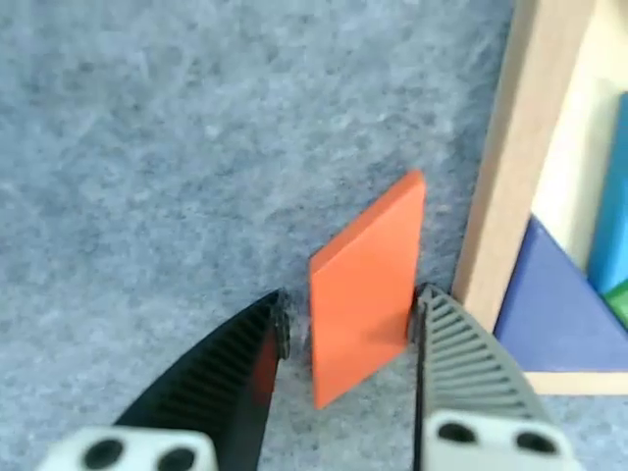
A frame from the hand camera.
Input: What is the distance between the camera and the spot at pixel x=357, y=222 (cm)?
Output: 10.7 cm
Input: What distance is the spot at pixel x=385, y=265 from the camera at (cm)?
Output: 10.8 cm
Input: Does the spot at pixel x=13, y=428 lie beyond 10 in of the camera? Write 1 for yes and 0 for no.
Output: 0
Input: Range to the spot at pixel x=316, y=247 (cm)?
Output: 11.2 cm
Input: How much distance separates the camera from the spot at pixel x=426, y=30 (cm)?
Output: 8.8 cm
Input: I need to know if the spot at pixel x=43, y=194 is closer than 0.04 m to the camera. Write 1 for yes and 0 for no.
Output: 0
